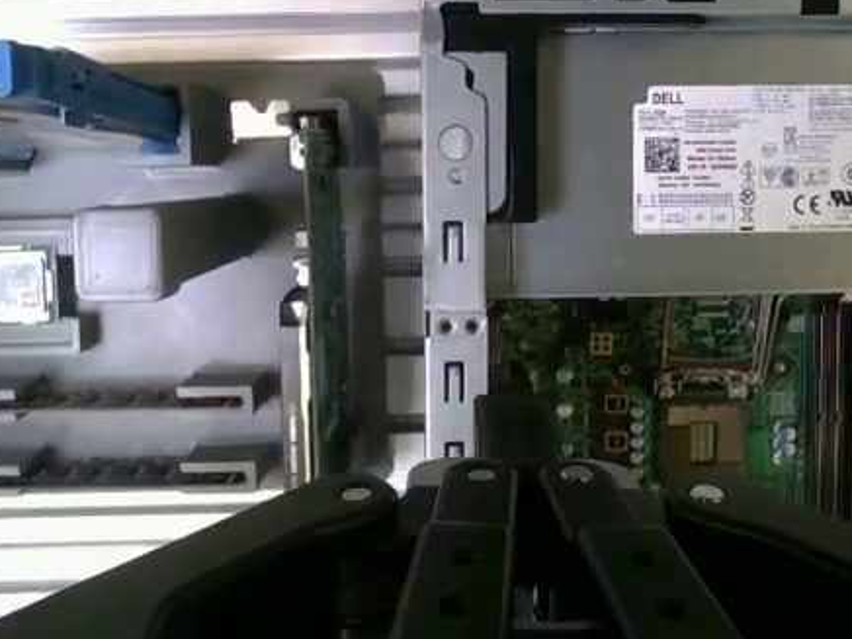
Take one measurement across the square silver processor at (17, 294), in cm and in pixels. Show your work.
Real size ~ 3.5 cm
Endpoints: (17, 249), (17, 323)
Apparent size = 323 - 249 = 74 px
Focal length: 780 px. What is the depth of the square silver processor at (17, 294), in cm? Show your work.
Distance = focal length * real size / apparent size = 780 * 3.5 / 74 = 36.9 cm
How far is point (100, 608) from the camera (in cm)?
8.5
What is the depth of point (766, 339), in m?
0.361
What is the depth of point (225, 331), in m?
0.370
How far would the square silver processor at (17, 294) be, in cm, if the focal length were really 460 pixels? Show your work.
Distance = focal length * real size / apparent size = 460 * 3.5 / 74 = 21.8 cm
